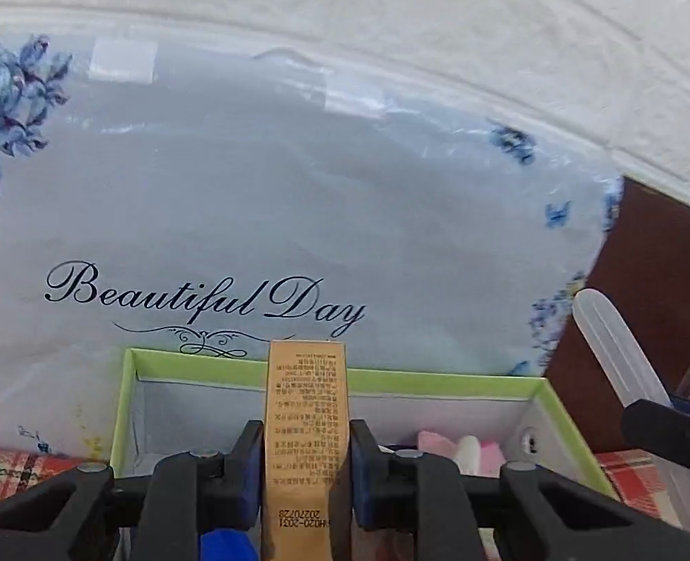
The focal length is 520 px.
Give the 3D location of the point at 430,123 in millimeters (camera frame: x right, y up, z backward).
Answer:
(43, 78, -246)

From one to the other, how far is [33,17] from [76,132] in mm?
67

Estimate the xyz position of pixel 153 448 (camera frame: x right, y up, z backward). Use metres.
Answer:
(-0.123, -0.108, -0.303)

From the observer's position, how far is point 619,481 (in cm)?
39.1

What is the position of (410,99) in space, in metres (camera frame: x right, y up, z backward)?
(0.033, 0.090, -0.243)

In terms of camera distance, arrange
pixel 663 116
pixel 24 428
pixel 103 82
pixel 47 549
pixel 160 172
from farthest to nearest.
pixel 663 116, pixel 24 428, pixel 160 172, pixel 103 82, pixel 47 549

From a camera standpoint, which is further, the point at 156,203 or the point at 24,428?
the point at 24,428

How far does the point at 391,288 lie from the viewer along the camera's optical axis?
0.939 ft

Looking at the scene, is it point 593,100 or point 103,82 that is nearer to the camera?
point 103,82

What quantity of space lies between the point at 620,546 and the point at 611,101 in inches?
11.98

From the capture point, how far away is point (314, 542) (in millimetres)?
108

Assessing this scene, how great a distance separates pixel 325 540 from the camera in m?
0.109

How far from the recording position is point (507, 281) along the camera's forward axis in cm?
30.4

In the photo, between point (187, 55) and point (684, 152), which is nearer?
point (187, 55)

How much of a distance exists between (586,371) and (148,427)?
32.6 cm

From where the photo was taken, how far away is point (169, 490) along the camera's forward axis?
0.265ft

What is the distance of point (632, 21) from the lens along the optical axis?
0.857ft

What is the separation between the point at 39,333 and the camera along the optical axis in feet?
0.807

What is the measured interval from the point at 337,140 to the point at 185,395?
167 millimetres

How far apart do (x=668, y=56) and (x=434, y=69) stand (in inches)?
7.24

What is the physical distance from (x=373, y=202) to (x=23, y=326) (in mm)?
201

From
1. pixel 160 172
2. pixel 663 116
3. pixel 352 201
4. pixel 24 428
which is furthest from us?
pixel 663 116

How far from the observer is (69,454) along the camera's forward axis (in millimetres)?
296
